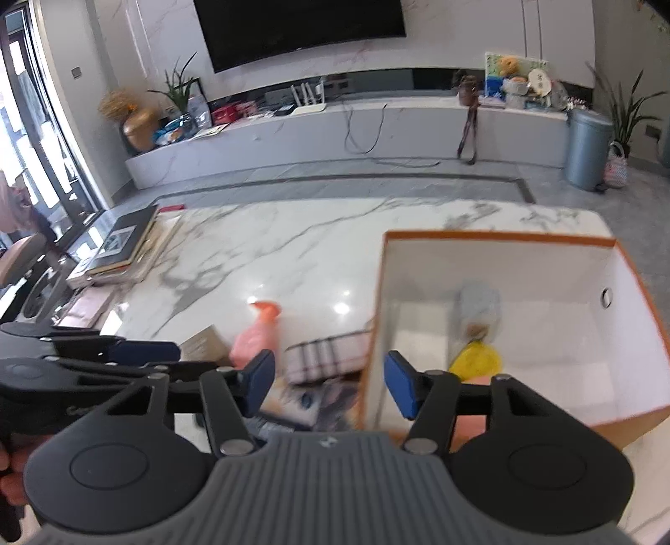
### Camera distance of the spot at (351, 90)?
5.3 ft

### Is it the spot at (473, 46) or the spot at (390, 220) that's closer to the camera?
The spot at (390, 220)

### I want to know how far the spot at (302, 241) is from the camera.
1.7 ft

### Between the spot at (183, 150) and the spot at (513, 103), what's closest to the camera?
The spot at (513, 103)

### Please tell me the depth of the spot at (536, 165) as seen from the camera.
4.5 ft

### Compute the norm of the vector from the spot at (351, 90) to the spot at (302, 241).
5.0 ft

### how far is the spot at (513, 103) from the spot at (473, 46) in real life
1.3 ft

